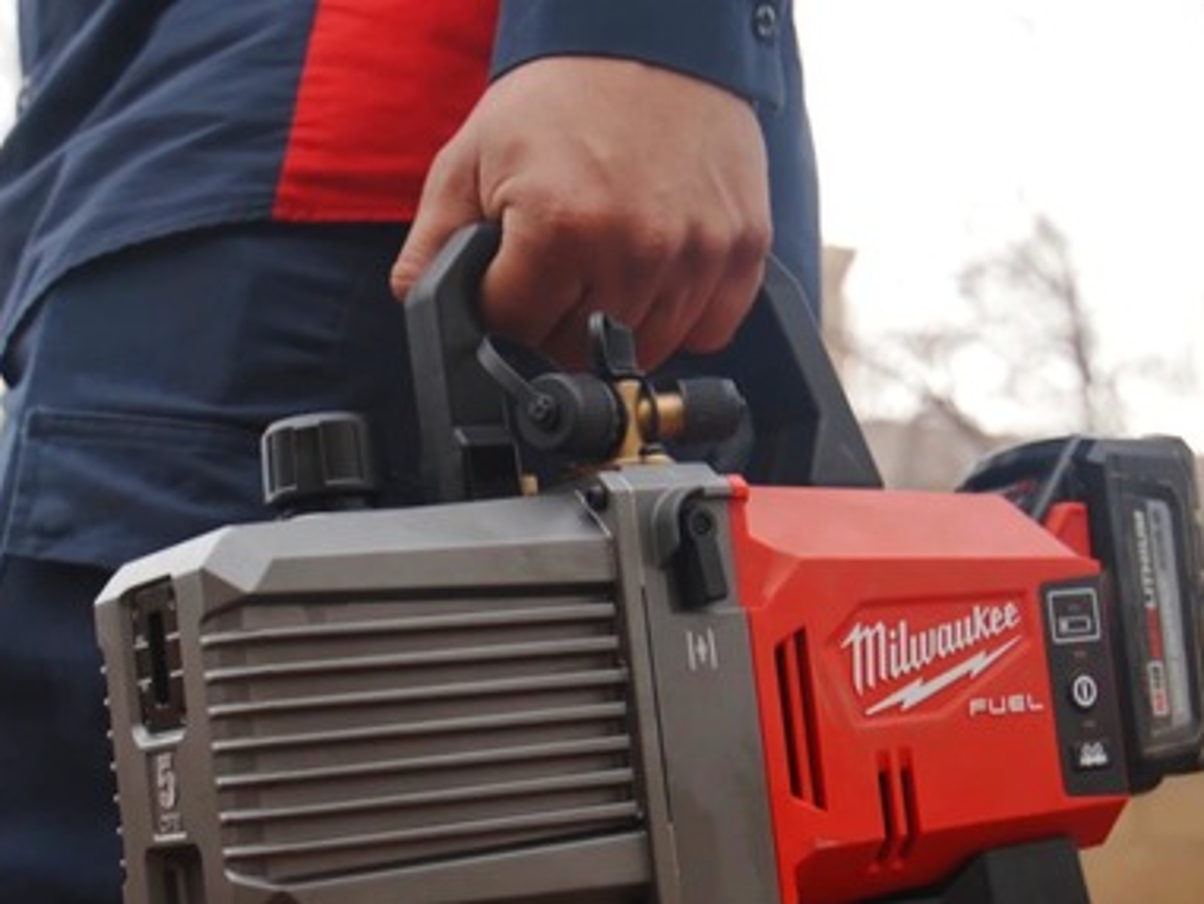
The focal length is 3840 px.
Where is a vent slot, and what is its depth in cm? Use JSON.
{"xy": [415, 731], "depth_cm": 110.4}
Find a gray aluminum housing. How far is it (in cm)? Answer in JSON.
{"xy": [440, 731], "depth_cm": 111.0}
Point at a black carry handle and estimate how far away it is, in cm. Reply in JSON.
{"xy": [753, 361], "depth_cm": 130.7}
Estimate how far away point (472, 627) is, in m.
1.12
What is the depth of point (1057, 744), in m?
1.24
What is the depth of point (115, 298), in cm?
122.9
